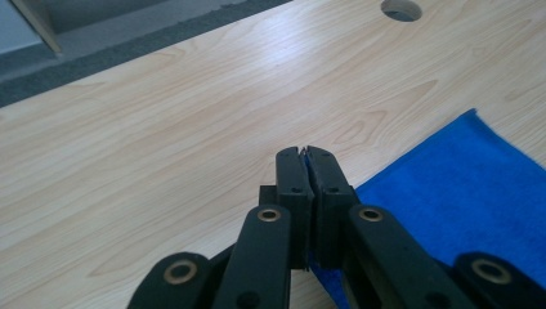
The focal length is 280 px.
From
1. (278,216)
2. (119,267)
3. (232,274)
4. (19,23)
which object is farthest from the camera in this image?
(19,23)

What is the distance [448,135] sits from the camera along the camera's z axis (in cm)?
23.3

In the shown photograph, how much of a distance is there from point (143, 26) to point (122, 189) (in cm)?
128.3

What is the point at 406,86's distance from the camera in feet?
0.873

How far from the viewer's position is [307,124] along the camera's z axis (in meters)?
0.240

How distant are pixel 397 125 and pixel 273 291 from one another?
8.89 inches

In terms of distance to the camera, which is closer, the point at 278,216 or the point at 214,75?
the point at 278,216

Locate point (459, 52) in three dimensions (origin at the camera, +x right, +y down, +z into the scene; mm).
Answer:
(197, -109, 295)

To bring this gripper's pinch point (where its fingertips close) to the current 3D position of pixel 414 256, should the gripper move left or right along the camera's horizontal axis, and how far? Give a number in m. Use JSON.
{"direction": "right", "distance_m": 0.019}

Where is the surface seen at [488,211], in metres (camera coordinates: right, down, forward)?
(0.154, 0.041, 0.199)

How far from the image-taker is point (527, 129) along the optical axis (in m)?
0.242

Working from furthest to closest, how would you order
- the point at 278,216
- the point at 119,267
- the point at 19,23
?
the point at 19,23, the point at 119,267, the point at 278,216

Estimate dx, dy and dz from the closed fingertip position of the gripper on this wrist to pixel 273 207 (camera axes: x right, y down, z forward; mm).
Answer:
(-10, 7, -37)

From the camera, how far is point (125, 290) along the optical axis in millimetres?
171

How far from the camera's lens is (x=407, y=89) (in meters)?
0.264

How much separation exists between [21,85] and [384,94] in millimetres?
1324

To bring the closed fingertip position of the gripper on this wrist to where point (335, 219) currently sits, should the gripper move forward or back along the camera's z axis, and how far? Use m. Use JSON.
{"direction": "back", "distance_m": 0.033}

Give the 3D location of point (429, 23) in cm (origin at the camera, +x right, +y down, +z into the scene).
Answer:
(18.0, -15.1, 32.0)

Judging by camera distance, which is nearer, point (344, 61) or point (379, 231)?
point (379, 231)

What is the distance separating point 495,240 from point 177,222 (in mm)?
218

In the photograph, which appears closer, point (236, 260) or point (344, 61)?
point (236, 260)

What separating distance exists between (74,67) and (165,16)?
454mm

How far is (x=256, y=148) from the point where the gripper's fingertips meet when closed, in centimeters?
11.6

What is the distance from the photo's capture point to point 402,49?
29.5cm

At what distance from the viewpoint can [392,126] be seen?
24.1 centimetres

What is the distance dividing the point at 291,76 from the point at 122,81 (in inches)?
6.31

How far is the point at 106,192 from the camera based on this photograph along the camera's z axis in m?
0.205
